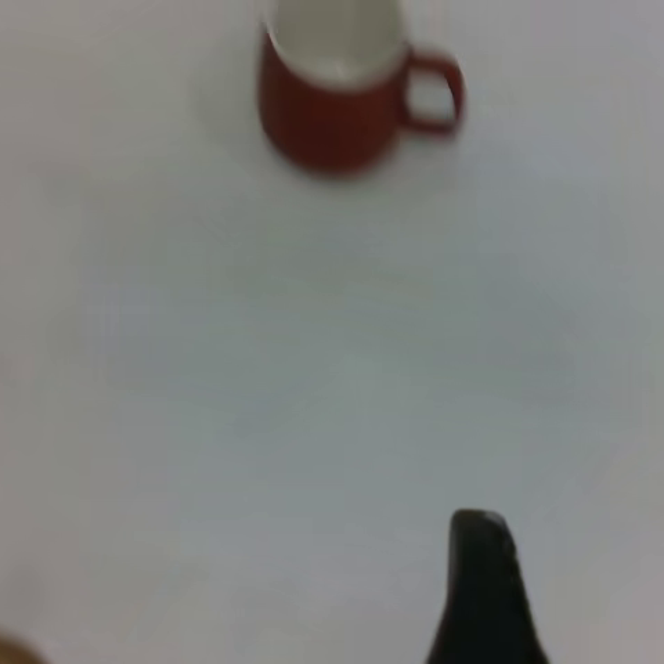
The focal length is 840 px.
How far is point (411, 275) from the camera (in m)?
0.49
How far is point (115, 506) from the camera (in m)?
0.43
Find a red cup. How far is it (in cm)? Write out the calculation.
Pixel: (338, 112)
Edge pixels: (257, 88), (464, 88)
Apparent size = 464 - 257 = 207 px
True size ≈ 11.8 cm
Depth = focal length · true size / apparent size = 840 · 11.8 / 207 = 47.9 cm
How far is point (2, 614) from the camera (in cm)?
41.1
